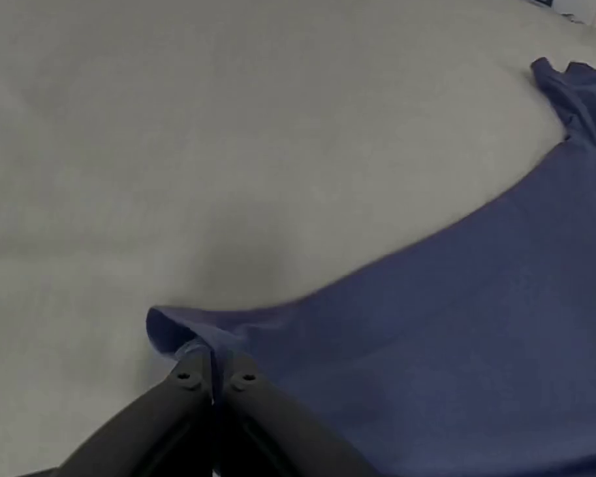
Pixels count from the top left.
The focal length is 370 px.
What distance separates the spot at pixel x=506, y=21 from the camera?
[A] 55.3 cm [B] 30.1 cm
[A]
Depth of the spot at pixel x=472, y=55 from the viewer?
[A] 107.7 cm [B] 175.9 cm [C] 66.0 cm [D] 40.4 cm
[D]
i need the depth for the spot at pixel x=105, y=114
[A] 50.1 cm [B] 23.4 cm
[B]
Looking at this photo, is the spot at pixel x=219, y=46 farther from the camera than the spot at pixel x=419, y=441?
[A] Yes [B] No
[A]
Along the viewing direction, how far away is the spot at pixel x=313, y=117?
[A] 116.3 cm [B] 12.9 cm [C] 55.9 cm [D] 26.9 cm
[D]
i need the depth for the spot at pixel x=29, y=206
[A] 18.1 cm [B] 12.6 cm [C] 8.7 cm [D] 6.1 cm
[A]
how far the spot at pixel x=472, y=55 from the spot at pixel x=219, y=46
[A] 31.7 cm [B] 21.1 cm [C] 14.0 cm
[A]
